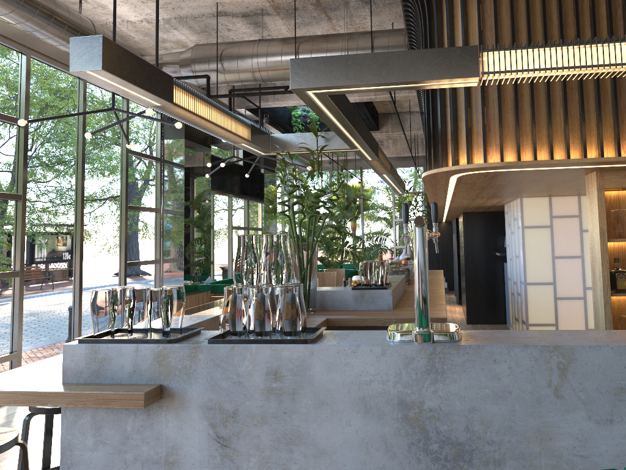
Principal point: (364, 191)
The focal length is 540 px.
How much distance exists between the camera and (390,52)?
2545mm

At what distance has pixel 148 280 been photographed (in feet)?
27.5

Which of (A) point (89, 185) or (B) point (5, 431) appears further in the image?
(A) point (89, 185)

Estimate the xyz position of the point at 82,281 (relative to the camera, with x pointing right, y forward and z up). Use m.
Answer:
(-3.56, 6.86, -1.13)

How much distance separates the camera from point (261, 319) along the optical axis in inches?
83.1

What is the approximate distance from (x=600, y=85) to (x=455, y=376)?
92.8 inches

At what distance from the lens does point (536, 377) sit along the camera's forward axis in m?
1.91

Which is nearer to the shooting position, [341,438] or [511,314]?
[341,438]

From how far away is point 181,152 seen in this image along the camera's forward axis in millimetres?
8797

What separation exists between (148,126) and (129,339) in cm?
706

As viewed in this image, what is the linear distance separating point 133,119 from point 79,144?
4.55 feet

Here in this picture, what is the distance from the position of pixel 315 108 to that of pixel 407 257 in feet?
15.8

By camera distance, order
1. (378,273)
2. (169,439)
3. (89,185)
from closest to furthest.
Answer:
(169,439)
(378,273)
(89,185)

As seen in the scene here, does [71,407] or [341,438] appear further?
[71,407]

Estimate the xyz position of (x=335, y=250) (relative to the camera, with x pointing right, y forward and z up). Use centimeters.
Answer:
(-67, 1265, -138)

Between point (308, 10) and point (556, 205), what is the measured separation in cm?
384

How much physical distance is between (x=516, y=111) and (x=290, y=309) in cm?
211

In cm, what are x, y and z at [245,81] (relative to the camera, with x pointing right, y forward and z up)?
(-146, 664, 134)

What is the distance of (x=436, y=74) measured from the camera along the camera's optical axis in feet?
8.22

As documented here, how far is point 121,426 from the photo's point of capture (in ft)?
6.91

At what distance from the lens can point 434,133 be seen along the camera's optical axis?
3.84 meters

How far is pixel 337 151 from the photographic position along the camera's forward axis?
14.7 ft

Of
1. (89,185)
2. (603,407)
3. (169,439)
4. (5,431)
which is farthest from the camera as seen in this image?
(89,185)
